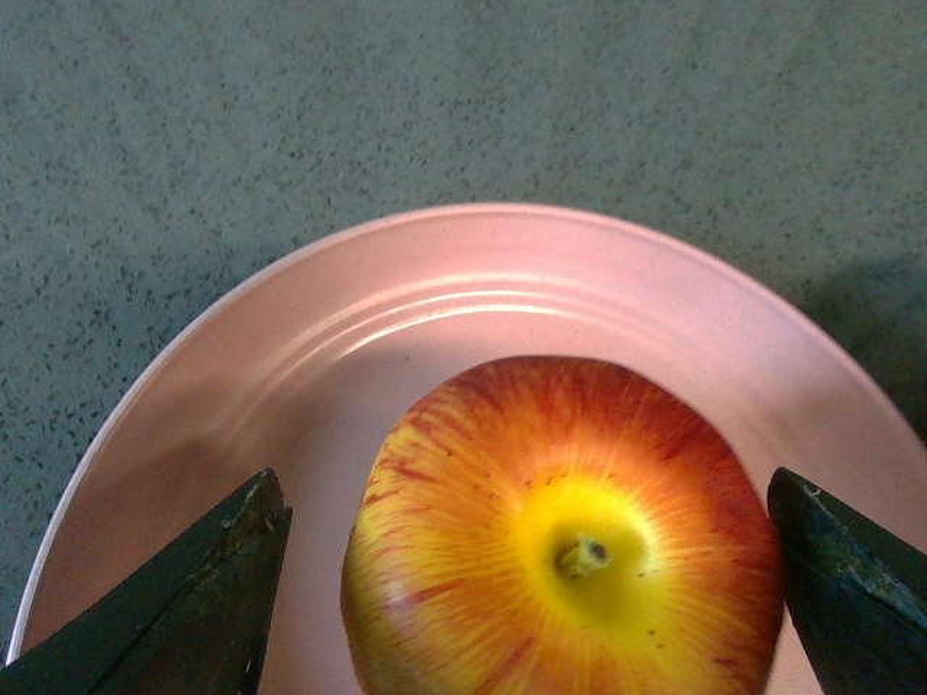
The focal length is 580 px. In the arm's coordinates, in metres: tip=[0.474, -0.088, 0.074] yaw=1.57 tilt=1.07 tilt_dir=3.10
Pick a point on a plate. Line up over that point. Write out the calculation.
Plate: at (291, 380)
Going straight down, the gripper lands at: (513, 477)
Gap right in the picture ≈ -0.050 m
Gap up in the picture ≈ 0.037 m
Picture right, in the arm's axes = (cos(yaw), sin(yaw)) = (cos(1.57), sin(1.57)) = (0.001, 1.000)
Picture up, in the arm's axes = (-sin(yaw), cos(yaw)) = (-1.000, 0.001)
Move = gap right * picture right + gap up * picture up = -0.050 * (0.001, 1.000) + 0.037 * (-1.000, 0.001) = (-0.037, -0.050) m
New position = tip + move = (0.474, -0.088) + (-0.037, -0.050) = (0.437, -0.138) m
Length of the move = sqrt((-0.037)^2 + (-0.050)^2) = 0.062 m
Lined up already (within 0.02 m)? 0.062 >= 0.02, so no
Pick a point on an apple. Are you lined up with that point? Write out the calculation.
Apple: at (561, 535)
Going straight down, the gripper lands at: (513, 477)
Gap right in the picture ≈ 0.004 m
Gap up in the picture ≈ -0.014 m
Picture right, in the arm's axes = (cos(yaw), sin(yaw)) = (cos(1.57), sin(1.57)) = (0.001, 1.000)
Picture up, in the arm's axes = (-sin(yaw), cos(yaw)) = (-1.000, 0.001)
Move = gap right * picture right + gap up * picture up = 0.004 * (0.001, 1.000) + (-0.014) * (-1.000, 0.001) = (0.014, 0.004) m
New position = tip + move = (0.474, -0.088) + (0.014, 0.004) = (0.488, -0.084) m
Length of the move = sqrt(0.014^2 + 0.004^2) = 0.015 m
Lined up (within 0.02 m)? 0.015 < 0.02, so yes
